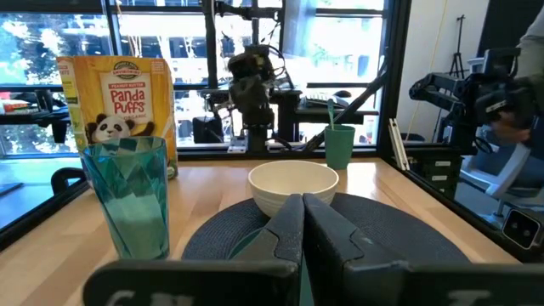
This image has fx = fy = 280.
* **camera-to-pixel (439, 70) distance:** 3.2 m.
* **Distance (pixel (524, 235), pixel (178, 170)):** 0.7 m.
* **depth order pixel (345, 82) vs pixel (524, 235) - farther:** Pixel (345, 82).
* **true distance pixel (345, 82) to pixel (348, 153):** 3.1 m.
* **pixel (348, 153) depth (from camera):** 0.7 m.
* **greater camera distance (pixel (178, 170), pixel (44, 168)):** Pixel (44, 168).
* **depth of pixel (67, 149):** 3.4 m.
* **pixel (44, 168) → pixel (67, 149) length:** 0.4 m.
